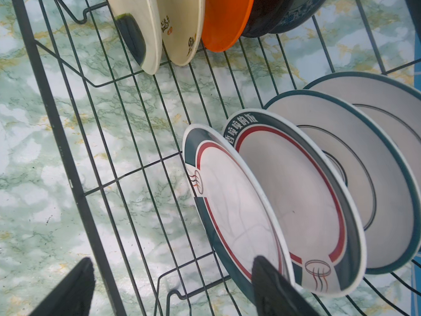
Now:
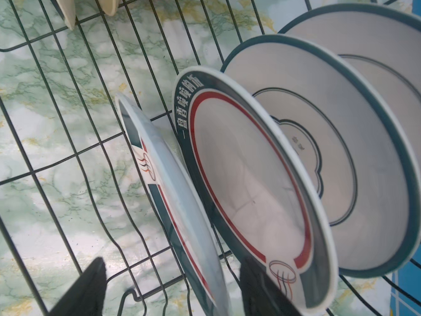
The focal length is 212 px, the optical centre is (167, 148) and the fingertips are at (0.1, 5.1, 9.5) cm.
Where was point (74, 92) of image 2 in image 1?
[140, 119]
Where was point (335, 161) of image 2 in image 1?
[358, 186]
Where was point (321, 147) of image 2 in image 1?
[347, 173]
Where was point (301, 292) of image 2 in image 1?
[335, 280]
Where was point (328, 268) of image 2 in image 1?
[359, 259]
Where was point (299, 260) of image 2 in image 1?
[333, 255]
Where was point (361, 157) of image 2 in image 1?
[379, 183]
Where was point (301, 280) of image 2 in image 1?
[335, 271]
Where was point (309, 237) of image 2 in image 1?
[343, 235]
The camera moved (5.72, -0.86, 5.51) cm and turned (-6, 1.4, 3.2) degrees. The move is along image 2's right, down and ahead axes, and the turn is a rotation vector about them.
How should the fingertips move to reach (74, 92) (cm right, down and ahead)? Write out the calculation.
Match in image 1: (140, 119)
Lens distortion: small
Corrected for the turn = (140, 119) rotated by (6, -1.4, -3.2) degrees = (132, 98)
Shift in x = 132 - 74 = 58 px
Pixels from centre = 132 - 167 = -35 px
Depth = (focal length * move right - pixels from centre * move ahead) / shift = (212 * 5.72 - (-35) * 5.51) / 58 = (1212.64 - (-192.85)) / 58 = 1405.49 / 58 = 24.2 cm
Right of the camera ≈ -10.6 cm
Down from the camera ≈ -6.0 cm
Offset = (right, down, depth) - fingertips = (-10.6, -6.0, 24.2) - (0.1, 5.1, 9.5) = (-10.7, -11.1, 14.7) cm
Is that point where the fingertips would close? no
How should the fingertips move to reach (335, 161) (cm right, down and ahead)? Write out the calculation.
Match in image 1: (358, 186)
Lens distortion: small, but non-square pixels can throw off triangulation
Depth by eye ≈ 13.6 cm
Right of the camera = (x - centre x) * depth / focal length = (335 - 167) * 13.6 / 212 = 10.8 cm
Down from the camera = (y - centre y) * depth / focal length = (161 - 148) * 13.6 / 212 = 0.8 cm
Offset = (right, down, depth) - fingertips = (10.8, 0.8, 13.6) - (0.1, 5.1, 9.5) = (10.7, -4.3, 4.1) cm
Is that point where the fingertips would close? no
